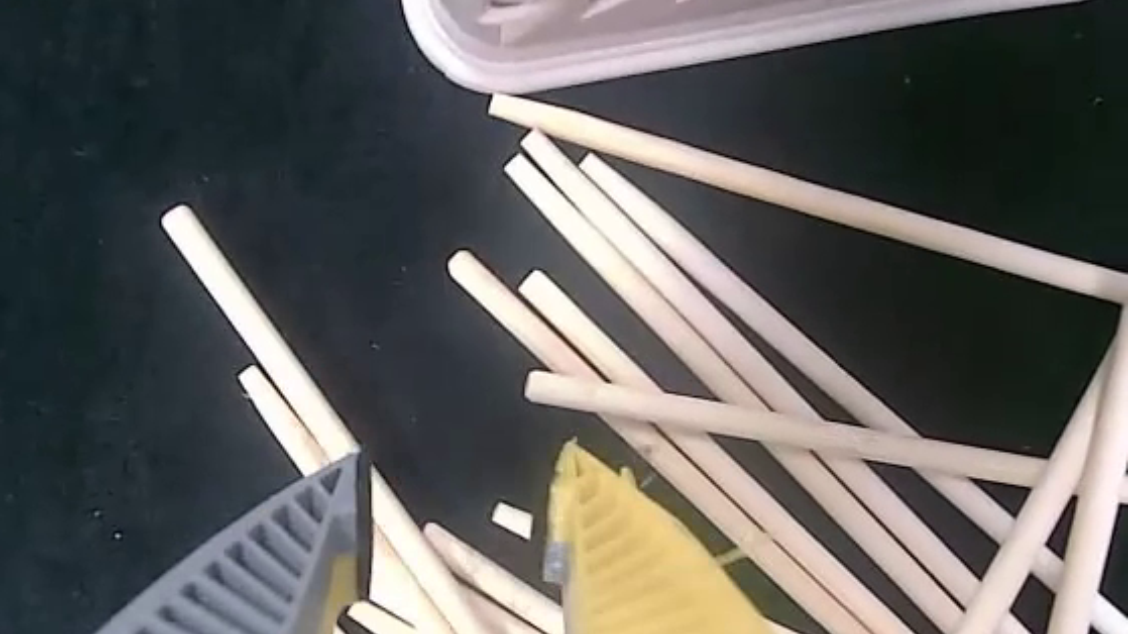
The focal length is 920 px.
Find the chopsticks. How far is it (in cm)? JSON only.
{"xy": [745, 427], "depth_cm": 17.3}
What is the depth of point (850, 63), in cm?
17.8
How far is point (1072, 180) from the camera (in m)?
0.178
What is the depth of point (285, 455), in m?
0.177
